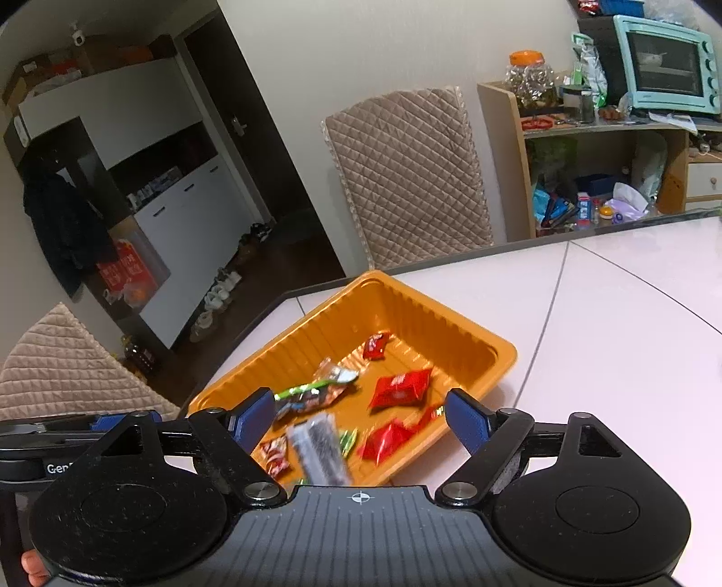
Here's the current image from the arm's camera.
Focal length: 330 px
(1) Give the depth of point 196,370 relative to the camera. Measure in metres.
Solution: 1.84 m.
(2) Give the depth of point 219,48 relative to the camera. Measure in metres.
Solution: 2.03 m.
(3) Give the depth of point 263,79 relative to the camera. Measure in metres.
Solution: 0.99 m.
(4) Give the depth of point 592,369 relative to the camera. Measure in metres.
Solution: 0.27 m.
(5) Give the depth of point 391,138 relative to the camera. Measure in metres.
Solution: 0.91 m.
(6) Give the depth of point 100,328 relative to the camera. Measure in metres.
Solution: 1.74 m.
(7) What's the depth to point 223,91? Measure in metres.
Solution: 2.32 m.
